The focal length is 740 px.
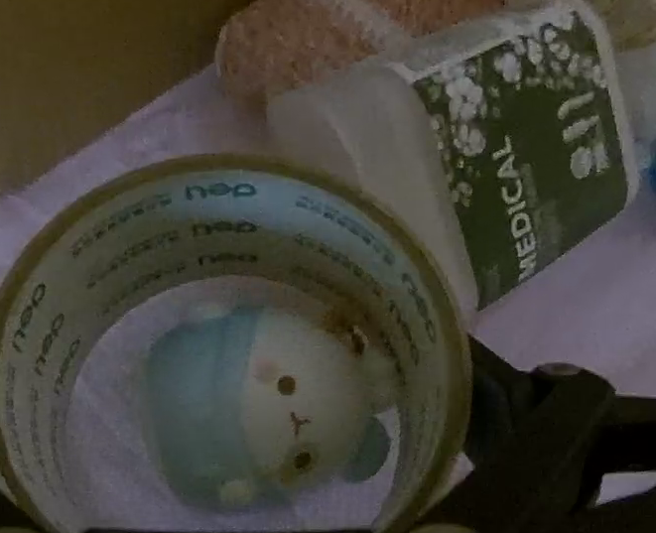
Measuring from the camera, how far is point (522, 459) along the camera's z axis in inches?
3.15

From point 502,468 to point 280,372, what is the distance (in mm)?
67

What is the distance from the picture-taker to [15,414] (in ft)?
0.358

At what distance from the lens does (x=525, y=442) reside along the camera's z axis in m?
0.084

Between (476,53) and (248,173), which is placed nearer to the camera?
(248,173)

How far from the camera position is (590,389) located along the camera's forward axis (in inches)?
3.83

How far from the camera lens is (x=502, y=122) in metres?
0.157

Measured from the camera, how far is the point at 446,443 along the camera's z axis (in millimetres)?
109

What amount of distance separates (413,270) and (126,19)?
0.109 m

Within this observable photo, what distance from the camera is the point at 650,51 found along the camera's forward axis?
0.200 metres

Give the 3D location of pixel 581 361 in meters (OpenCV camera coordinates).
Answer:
(0.069, 0.027, 0.192)

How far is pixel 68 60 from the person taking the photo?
0.573 ft

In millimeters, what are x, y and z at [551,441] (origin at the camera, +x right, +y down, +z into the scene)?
(27, 21, 84)

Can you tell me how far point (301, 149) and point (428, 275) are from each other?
4.9cm

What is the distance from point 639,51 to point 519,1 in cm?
4.0

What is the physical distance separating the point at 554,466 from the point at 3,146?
16.1 cm

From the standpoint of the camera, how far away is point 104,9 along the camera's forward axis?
0.555 feet

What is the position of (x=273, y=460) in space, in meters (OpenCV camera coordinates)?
(-0.010, 0.037, 0.137)

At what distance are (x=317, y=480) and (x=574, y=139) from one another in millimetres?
97
